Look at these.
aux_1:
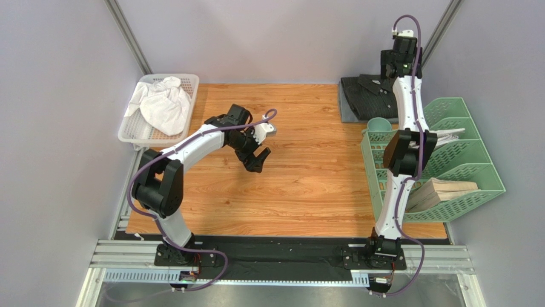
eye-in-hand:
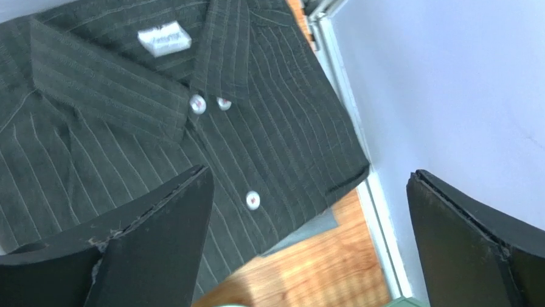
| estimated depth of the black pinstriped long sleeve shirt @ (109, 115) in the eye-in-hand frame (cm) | 30.1 |
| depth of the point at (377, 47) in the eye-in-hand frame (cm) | 35.8 |
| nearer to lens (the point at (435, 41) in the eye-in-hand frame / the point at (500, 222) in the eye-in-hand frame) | point at (500, 222) in the eye-in-hand frame |
